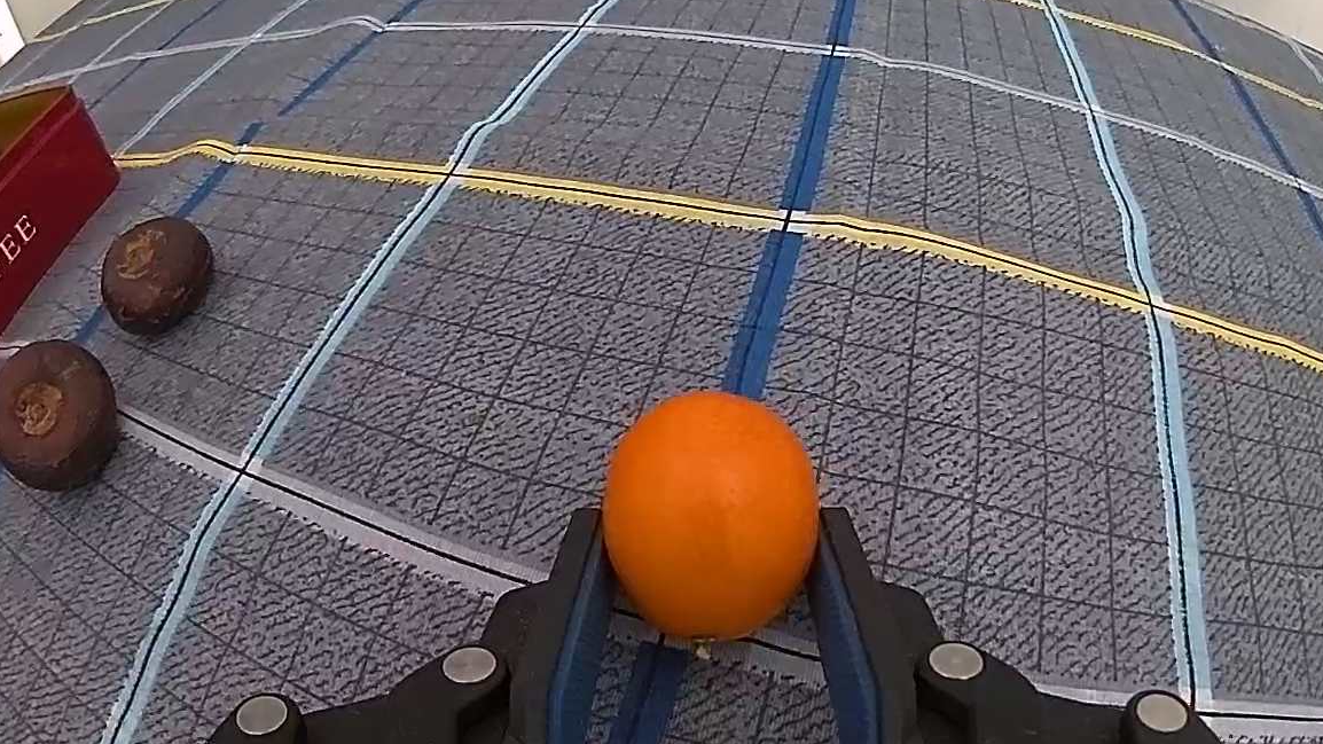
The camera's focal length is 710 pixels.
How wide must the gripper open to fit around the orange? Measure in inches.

~1.3 in

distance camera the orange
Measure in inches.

~3.9 in

